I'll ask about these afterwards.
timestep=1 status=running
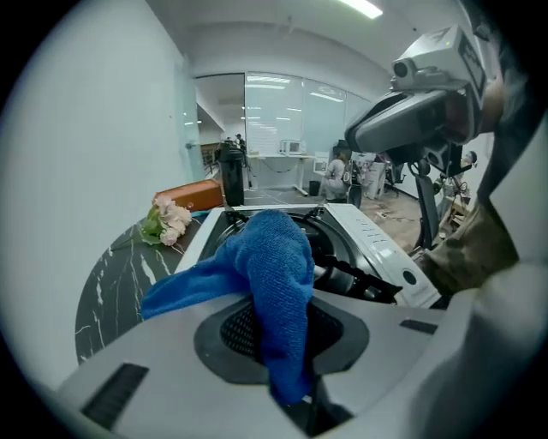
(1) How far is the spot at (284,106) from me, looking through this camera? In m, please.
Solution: 2.09
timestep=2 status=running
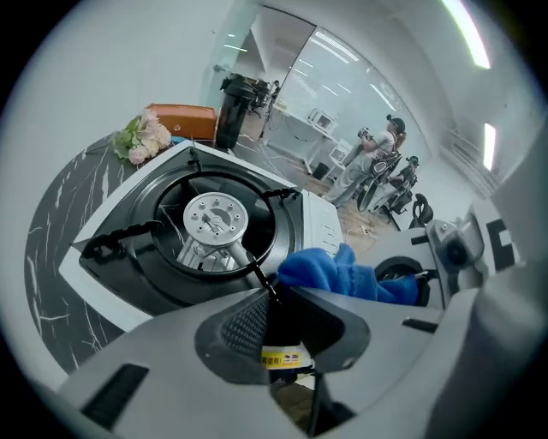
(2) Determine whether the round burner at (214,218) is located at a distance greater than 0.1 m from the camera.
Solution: yes
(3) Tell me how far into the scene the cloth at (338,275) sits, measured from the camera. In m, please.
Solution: 0.08
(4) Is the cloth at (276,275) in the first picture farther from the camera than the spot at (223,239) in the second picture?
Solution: no
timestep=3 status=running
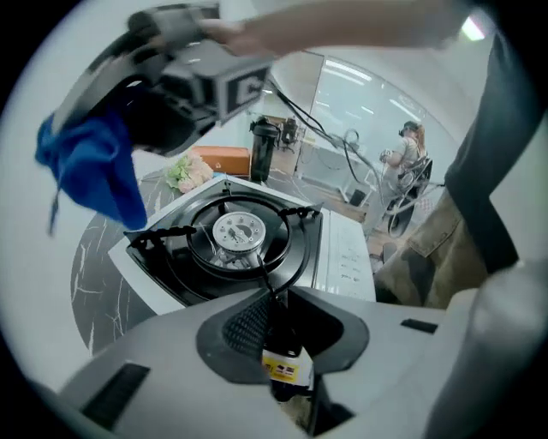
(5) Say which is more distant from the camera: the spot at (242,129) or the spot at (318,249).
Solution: spot at (242,129)
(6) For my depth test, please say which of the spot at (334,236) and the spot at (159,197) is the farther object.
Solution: spot at (159,197)
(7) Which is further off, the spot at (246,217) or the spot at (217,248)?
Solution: spot at (246,217)
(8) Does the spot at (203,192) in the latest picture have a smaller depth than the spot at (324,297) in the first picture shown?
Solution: no
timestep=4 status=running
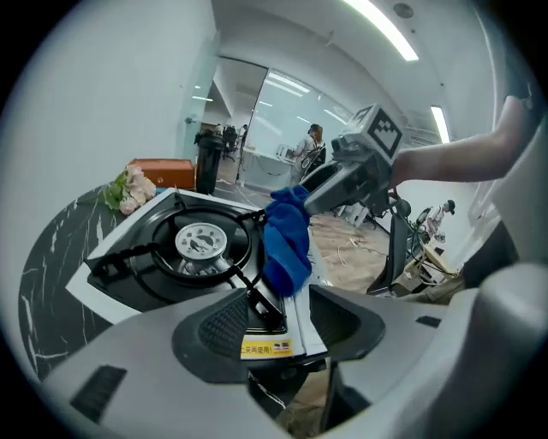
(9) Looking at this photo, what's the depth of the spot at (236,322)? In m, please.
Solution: 0.08
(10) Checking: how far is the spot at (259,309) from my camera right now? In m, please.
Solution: 0.11
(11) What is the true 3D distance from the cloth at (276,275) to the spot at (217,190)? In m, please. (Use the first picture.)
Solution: 0.47
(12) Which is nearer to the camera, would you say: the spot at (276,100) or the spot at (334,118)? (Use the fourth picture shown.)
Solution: spot at (276,100)
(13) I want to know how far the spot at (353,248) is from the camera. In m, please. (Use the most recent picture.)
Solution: 2.00
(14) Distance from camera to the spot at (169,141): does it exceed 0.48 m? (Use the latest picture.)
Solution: yes
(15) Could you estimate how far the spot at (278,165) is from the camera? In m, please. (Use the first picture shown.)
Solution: 2.51
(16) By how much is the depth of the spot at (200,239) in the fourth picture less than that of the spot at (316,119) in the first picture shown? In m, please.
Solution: 2.16
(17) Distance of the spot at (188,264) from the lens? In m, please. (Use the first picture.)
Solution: 0.13
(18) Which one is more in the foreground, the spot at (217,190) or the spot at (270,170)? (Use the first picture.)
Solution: spot at (217,190)
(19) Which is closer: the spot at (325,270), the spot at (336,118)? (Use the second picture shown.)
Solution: spot at (325,270)
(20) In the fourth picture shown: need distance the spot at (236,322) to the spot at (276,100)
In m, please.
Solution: 3.08
